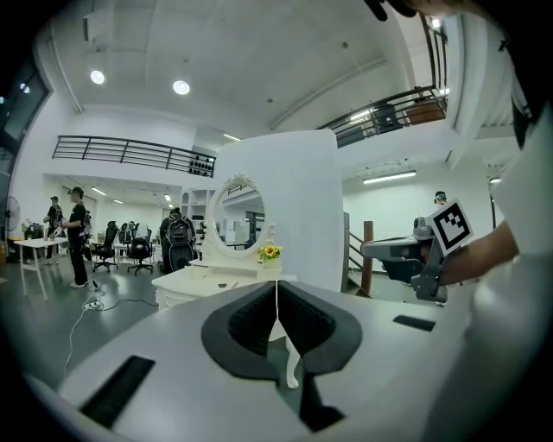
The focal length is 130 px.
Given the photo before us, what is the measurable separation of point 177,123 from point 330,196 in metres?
5.266

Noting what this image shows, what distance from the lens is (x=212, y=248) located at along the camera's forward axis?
41.03 inches

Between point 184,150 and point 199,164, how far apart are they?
2.159ft

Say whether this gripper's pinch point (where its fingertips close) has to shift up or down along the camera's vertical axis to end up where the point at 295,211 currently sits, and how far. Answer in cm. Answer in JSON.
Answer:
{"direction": "up", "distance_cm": 12.4}

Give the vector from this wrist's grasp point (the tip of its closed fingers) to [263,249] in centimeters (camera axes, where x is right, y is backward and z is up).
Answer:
(-9.8, -88.2, -17.5)

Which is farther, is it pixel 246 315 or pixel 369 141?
pixel 369 141

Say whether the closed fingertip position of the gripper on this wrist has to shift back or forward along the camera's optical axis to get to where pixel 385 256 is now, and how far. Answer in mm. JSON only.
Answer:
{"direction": "forward", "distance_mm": 76}

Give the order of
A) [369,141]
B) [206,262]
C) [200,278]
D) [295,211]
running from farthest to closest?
[369,141]
[295,211]
[206,262]
[200,278]

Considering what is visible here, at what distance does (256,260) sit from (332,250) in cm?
60.4

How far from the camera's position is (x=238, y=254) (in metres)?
1.033

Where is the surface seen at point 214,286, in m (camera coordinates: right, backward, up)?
(-0.384, -0.741, -0.428)

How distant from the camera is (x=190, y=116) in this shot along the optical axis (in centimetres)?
323.4

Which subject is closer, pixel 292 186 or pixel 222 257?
pixel 222 257

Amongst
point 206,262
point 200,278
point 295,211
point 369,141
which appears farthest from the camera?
point 369,141

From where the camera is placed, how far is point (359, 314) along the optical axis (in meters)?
0.052

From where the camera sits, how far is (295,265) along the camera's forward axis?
3.722ft

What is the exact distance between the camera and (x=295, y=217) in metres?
1.192

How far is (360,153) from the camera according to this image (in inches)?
91.48

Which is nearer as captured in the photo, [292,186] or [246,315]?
[246,315]

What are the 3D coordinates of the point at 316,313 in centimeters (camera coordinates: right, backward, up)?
(2.4, -6.2, -5.3)

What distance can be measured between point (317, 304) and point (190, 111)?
5.403 meters

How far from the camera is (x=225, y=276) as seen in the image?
943 millimetres

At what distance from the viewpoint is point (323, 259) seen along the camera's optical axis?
97.3cm

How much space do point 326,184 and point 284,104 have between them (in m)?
4.620

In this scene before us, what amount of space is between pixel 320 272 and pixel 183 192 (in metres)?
2.876

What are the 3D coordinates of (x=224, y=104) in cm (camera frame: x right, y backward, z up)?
(-166.0, -331.7, 378.2)

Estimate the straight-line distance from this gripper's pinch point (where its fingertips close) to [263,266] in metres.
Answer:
0.912
